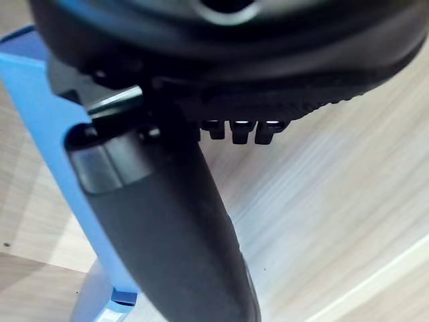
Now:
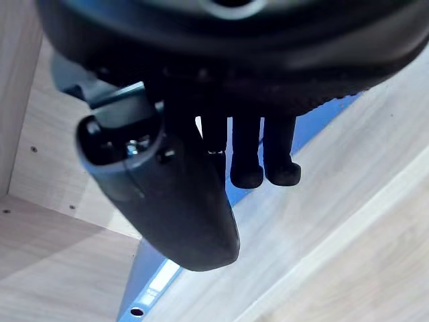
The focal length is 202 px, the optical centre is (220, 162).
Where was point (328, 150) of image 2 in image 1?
hidden
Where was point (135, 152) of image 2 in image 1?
moved
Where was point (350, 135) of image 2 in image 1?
hidden
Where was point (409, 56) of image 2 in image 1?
on the gripper
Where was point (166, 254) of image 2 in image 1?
on the gripper
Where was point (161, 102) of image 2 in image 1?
moved
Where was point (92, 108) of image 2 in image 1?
on the gripper
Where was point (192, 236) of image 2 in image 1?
on the gripper
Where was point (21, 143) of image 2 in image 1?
out of view
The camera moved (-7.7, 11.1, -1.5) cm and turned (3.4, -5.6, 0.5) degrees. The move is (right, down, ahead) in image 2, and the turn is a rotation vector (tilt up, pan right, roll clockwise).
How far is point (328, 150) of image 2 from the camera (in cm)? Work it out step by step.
Same point in image 1: hidden, so can't triangulate
Estimated depth ≈ 16.6 cm
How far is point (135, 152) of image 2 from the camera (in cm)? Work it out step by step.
Same point in image 1: it moved, so can't triangulate
Estimated depth ≈ 5.8 cm
